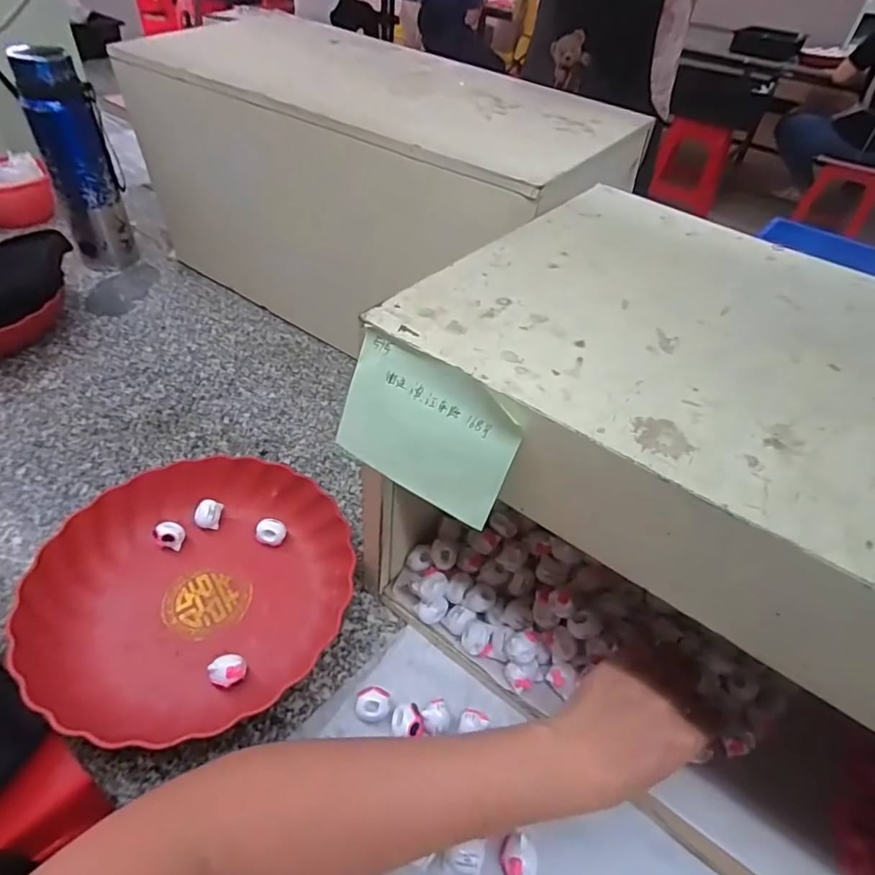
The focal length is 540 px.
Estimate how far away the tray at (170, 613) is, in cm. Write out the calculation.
Edges: (13, 600), (351, 600)
Real span: about 27.6 cm
Span in the image = 351 - 13 = 338 px
Depth = focal length * real span / span in the image = 540 * 27.6 / 338 = 44.1 cm
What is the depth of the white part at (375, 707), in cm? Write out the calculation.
Edges: (372, 686), (372, 723)
Real span: about 2.7 cm
Span in the image = 723 - 686 = 37 px
Depth = focal length * real span / span in the image = 540 * 2.7 / 37 = 39.4 cm
